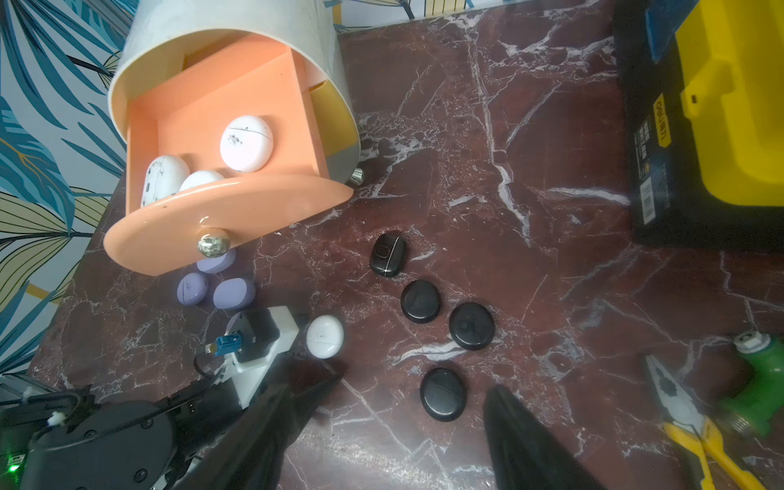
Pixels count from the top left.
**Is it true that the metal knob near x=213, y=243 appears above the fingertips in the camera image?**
yes

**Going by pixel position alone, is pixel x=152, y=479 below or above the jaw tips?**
below

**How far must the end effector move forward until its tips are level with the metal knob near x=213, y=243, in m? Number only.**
0.122

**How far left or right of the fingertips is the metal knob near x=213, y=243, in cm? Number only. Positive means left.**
+13.1

